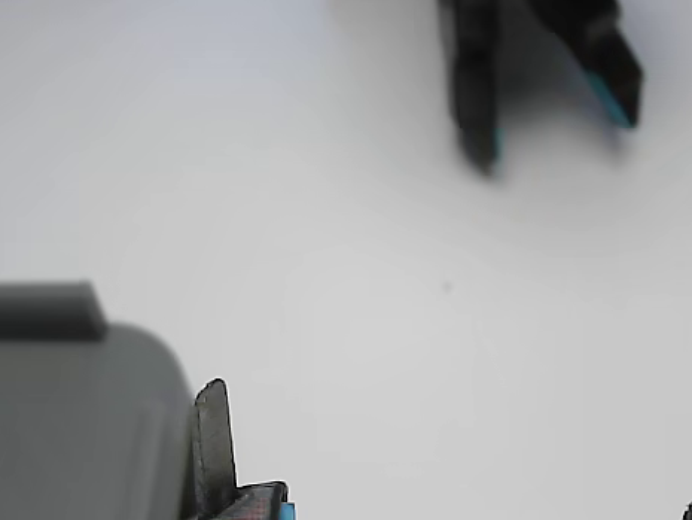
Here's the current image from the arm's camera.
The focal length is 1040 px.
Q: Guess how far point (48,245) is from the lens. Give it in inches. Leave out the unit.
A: 16.7
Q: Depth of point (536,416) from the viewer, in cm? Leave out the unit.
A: 34.9
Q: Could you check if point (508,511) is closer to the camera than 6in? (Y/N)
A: N
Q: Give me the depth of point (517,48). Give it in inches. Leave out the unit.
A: 18.8
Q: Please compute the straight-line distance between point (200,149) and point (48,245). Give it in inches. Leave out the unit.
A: 3.2
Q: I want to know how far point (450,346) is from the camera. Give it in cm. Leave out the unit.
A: 37.2
